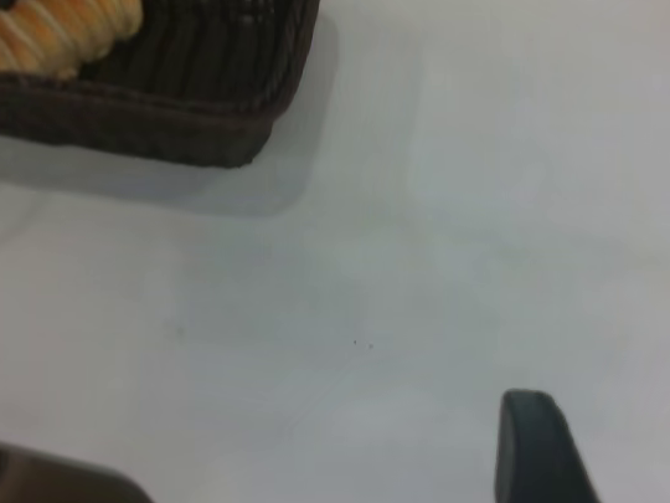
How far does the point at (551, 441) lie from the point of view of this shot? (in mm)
105 mm or so.
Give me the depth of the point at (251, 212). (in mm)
Maybe 513 mm.
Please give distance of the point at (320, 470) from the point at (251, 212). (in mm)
I get 179 mm.
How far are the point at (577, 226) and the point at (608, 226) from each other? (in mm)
roughly 21 mm
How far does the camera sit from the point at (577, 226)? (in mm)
Looks like 505 mm.
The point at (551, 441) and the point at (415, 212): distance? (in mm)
My estimate is 411 mm.
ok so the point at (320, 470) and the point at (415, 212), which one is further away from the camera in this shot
The farther one is the point at (415, 212).
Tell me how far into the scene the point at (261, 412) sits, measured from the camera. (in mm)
Its depth is about 444 mm.
